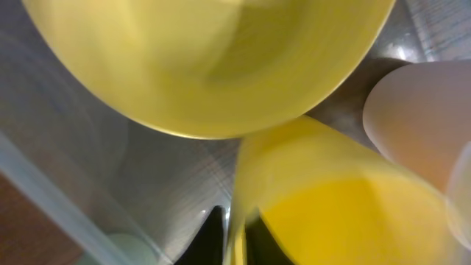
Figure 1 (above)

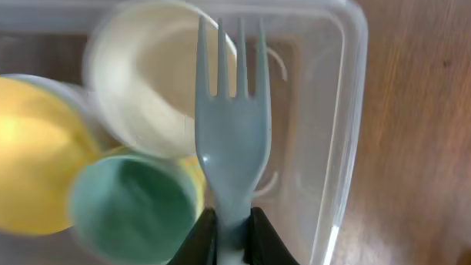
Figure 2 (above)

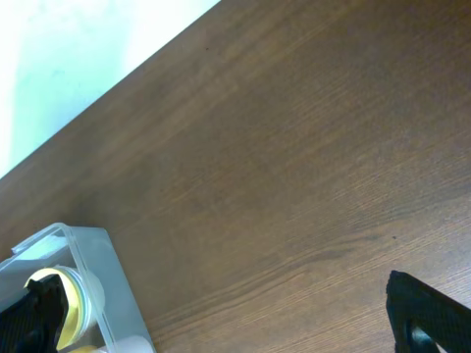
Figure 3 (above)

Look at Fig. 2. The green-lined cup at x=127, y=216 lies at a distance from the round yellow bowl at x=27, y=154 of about 129 millimetres.
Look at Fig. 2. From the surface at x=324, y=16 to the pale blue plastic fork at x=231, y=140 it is 174 millimetres.
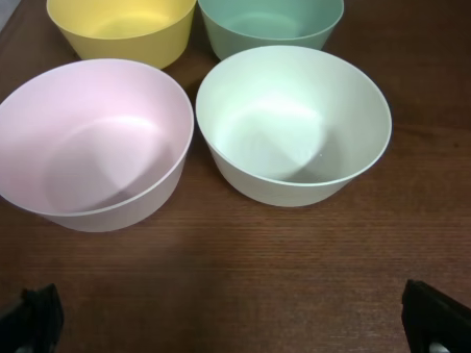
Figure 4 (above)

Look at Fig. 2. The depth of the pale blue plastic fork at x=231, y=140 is 87 millimetres.
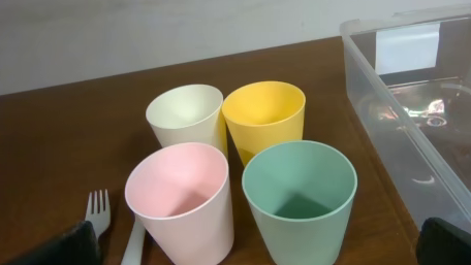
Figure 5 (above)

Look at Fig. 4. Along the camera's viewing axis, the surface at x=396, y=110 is 280 millimetres out.
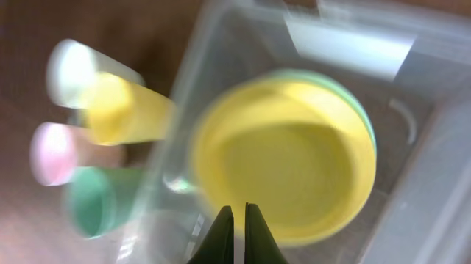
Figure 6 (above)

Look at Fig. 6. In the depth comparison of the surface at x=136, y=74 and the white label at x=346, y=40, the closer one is the white label at x=346, y=40.
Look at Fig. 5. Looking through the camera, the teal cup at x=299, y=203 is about 284 millimetres away.
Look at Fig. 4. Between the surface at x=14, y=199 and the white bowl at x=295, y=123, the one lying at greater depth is the white bowl at x=295, y=123.
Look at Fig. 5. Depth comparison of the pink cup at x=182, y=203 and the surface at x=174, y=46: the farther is the surface at x=174, y=46.
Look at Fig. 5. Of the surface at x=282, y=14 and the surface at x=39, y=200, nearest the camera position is the surface at x=39, y=200.
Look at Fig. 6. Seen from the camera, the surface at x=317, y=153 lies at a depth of 169 millimetres.
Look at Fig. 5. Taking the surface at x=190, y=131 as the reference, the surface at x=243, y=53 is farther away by 304 millimetres.
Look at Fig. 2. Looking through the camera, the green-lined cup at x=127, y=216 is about 170 millimetres away.
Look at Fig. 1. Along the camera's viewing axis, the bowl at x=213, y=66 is 125 millimetres out.
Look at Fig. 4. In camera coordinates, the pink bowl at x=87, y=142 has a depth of 241 millimetres.
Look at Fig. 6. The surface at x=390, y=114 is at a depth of 207 millimetres.
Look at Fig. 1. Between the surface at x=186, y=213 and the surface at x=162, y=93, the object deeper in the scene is the surface at x=186, y=213.
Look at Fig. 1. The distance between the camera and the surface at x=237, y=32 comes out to 121 millimetres.
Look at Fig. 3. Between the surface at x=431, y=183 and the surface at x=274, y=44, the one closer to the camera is the surface at x=431, y=183.
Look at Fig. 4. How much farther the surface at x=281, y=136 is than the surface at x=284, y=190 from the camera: 71 millimetres.
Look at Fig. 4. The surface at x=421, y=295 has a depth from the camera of 87 millimetres.
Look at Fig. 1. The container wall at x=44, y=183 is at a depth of 182 millimetres.
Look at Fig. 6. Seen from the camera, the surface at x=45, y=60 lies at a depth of 480 millimetres.
